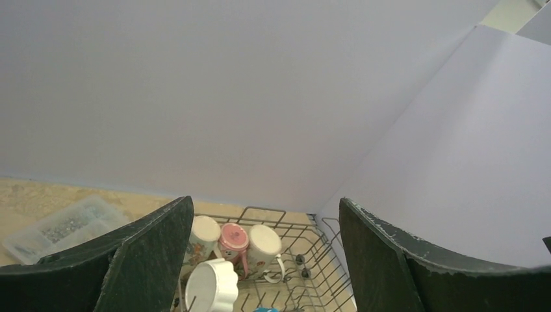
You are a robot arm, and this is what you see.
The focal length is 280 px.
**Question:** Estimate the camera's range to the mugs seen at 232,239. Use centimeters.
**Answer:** 69.0 centimeters

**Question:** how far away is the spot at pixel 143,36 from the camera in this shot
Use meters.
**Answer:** 0.597 meters

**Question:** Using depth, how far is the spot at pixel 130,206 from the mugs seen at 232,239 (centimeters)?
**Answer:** 32.9 centimeters

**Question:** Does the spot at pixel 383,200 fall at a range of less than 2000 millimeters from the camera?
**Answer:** yes

